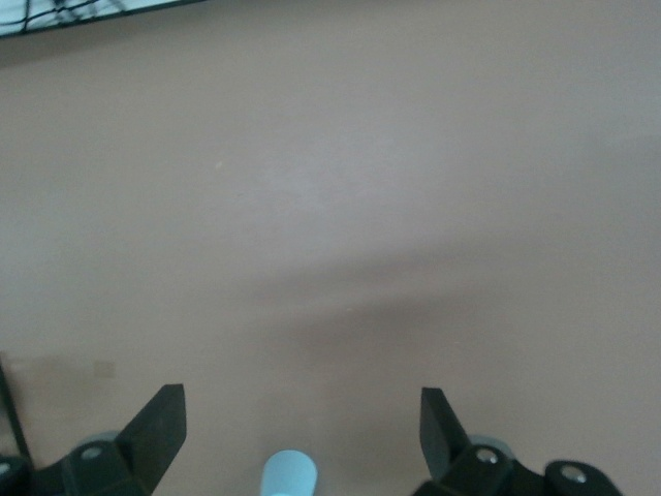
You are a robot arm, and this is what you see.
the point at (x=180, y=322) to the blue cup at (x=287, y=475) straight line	24.7 centimeters
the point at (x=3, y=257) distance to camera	54.5 centimeters
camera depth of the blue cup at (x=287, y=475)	51.4 centimeters
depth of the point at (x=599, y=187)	52.6 centimeters
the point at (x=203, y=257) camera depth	54.1 centimeters
